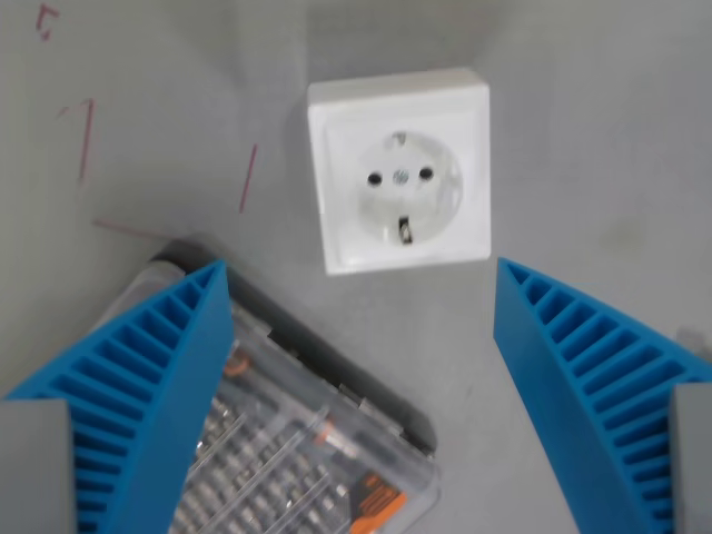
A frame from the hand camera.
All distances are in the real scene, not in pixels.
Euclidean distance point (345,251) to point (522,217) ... 91 mm.
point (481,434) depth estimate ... 334 mm.
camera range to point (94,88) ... 265 mm.
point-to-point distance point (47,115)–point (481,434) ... 242 mm.
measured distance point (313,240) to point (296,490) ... 120 mm.
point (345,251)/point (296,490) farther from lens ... Point (296,490).
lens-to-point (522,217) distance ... 290 mm.
